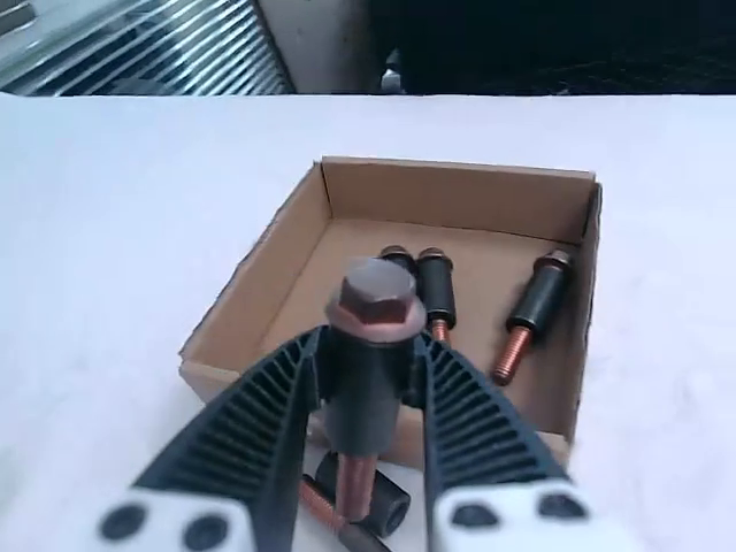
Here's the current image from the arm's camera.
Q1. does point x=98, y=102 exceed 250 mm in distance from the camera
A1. yes

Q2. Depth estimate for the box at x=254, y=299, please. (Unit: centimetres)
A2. approximately 26.2 cm

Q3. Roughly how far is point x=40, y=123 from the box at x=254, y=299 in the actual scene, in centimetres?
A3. approximately 49.5 cm

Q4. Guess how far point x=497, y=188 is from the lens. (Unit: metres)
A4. approximately 0.276 m

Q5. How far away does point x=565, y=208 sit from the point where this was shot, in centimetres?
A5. approximately 26.9 cm

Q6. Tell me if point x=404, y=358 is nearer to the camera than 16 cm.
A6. yes

